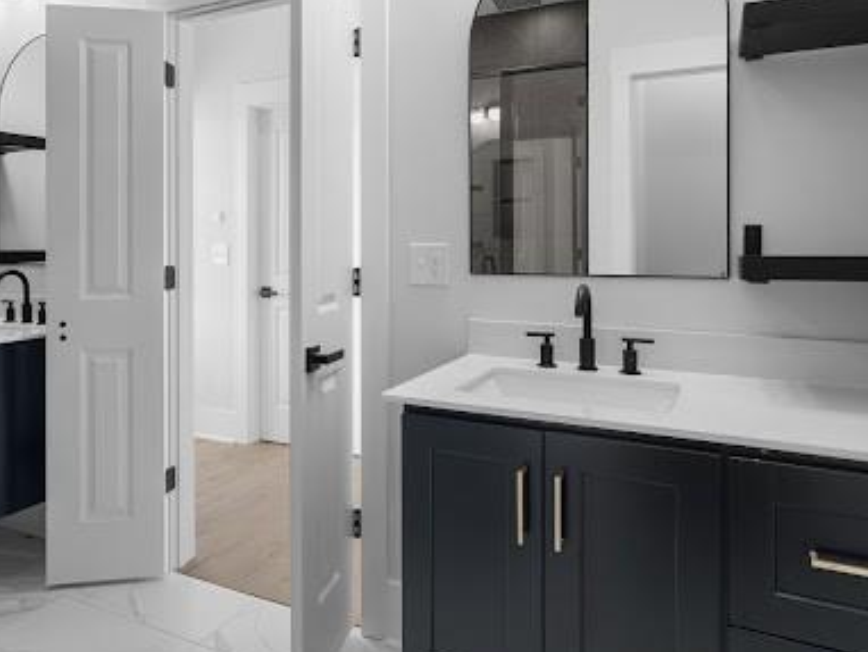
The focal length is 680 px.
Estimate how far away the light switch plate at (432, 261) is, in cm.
213.1
